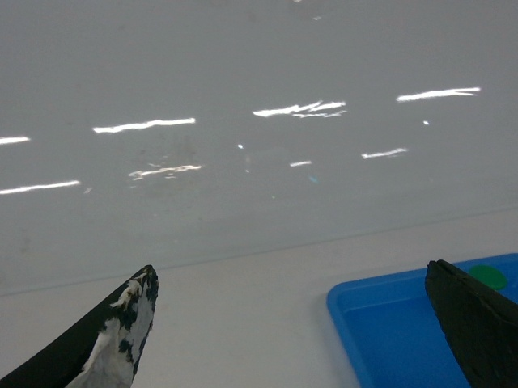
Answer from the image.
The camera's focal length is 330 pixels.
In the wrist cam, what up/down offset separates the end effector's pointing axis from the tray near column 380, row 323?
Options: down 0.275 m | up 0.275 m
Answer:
down 0.275 m
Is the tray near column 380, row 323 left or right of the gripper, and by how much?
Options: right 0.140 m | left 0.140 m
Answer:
right 0.140 m
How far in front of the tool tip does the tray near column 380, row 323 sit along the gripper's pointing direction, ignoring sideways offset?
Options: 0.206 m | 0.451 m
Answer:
0.206 m
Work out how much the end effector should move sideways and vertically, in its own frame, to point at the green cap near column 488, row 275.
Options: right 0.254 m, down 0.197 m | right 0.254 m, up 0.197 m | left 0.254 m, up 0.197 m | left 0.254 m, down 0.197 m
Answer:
right 0.254 m, down 0.197 m
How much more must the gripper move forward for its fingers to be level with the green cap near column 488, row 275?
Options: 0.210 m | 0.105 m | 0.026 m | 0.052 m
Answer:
0.210 m
